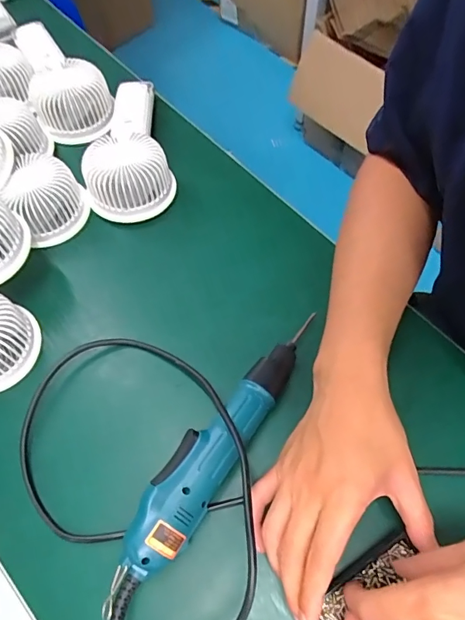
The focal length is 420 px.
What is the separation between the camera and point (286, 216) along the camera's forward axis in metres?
0.458

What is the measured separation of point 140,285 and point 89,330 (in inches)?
2.57

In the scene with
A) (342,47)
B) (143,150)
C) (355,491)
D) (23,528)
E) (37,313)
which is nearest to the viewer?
(355,491)

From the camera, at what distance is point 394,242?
1.138 feet

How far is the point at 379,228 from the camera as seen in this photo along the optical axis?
0.354m

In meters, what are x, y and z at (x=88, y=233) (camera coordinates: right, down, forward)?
(-0.143, -0.068, 0.452)

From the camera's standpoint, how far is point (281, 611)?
0.264 metres

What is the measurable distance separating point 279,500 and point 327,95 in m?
1.393

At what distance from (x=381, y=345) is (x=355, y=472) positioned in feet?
0.334

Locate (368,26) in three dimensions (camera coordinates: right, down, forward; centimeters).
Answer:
(33.1, -65.1, 118.0)

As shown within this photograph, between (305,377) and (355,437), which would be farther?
(305,377)

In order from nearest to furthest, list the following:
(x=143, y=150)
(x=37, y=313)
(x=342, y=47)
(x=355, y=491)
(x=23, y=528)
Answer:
(x=355, y=491)
(x=23, y=528)
(x=37, y=313)
(x=143, y=150)
(x=342, y=47)

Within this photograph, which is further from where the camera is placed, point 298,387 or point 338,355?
point 298,387

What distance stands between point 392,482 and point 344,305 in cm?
14.0

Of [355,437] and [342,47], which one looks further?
[342,47]

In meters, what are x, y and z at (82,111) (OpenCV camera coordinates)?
(-0.155, -0.196, 0.503)

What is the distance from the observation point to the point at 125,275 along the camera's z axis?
43.2 centimetres

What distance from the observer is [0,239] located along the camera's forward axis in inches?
14.46

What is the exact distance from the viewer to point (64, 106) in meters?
0.490

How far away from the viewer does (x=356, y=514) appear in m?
0.246

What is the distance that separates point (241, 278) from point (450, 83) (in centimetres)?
21.2

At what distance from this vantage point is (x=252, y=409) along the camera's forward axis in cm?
31.7

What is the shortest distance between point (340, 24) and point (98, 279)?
1.094 meters
